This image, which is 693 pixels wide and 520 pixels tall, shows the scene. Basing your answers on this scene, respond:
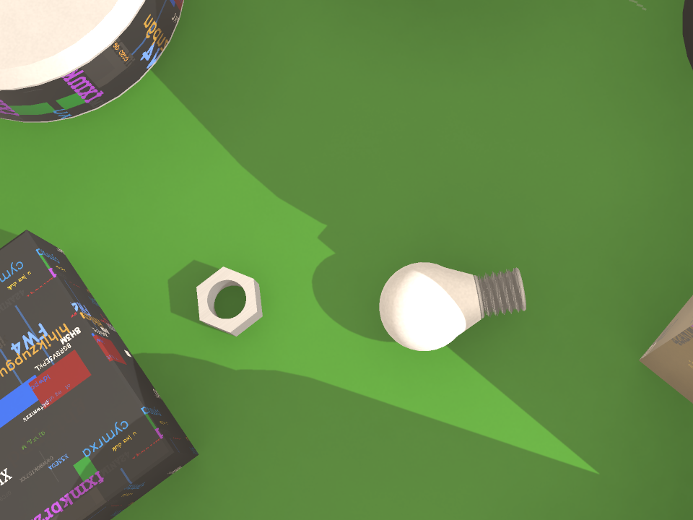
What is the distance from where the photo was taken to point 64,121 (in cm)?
31.3

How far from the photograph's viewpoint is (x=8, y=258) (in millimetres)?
277

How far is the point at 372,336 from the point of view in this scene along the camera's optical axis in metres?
0.29

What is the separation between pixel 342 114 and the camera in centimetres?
30.4

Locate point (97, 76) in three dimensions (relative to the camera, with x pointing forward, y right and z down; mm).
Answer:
(291, -69, -51)

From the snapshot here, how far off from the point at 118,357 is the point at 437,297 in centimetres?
8.5

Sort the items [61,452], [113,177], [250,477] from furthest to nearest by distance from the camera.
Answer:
1. [113,177]
2. [250,477]
3. [61,452]

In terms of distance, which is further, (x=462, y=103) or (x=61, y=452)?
(x=462, y=103)

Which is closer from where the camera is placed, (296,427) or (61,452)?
(61,452)

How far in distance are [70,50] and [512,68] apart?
12.3 centimetres

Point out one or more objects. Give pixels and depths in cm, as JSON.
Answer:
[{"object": "bulb", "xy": [443, 302], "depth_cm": 26.8}]

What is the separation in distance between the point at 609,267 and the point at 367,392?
74 mm

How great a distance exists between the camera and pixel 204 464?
0.29 meters

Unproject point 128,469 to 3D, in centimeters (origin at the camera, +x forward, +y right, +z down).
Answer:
(26.2, -5.4, 5.2)

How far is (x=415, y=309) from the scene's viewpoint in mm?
267

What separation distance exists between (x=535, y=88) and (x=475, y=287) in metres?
0.07

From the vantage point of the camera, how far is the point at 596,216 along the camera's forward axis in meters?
0.29

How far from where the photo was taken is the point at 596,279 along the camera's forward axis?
0.29 metres
